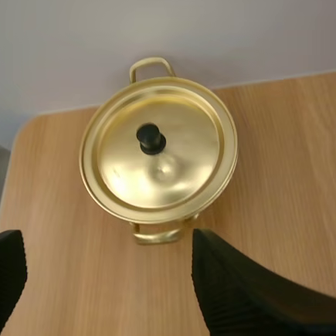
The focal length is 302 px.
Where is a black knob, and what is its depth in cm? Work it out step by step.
Position in the image: (151, 137)
Opposite edges: (140, 126), (160, 152)
Size in the image = √((160 - 140)² + (152 - 126)²) = 33 px
Actual size ≈ 3.3 cm
Distance from the camera = focal length × actual size / size in the image = 302 × 3.3 / 33 = 30.2 cm
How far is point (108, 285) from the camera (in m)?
0.35
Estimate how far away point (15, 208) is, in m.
0.44
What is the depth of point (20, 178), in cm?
45.7
